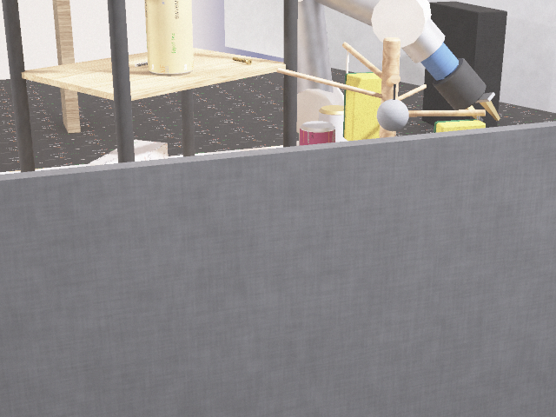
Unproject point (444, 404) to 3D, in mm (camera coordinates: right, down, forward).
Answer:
(214, 252, 1063)

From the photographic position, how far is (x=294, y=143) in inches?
52.48

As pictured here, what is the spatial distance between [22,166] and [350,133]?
498 mm

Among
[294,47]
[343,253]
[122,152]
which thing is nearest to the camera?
[343,253]

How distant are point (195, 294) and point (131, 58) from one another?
1.877 ft

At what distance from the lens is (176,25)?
1.17 metres

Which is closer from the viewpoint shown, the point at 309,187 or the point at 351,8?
the point at 309,187

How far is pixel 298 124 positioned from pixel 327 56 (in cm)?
12.5

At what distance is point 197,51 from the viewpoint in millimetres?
1399

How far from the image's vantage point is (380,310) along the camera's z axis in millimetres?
980

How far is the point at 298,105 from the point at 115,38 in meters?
0.46

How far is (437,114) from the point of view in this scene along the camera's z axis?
1.09 meters

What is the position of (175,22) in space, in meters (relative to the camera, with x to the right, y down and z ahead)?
(-0.143, -0.261, 1.168)

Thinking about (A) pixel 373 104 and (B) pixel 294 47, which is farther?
(B) pixel 294 47

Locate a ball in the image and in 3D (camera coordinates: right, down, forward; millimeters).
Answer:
(393, 115), at (140, -114, 1011)

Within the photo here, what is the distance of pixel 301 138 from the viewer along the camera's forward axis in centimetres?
123.3

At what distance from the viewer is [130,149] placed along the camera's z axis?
1.09 meters

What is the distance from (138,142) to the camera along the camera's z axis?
51.77 inches
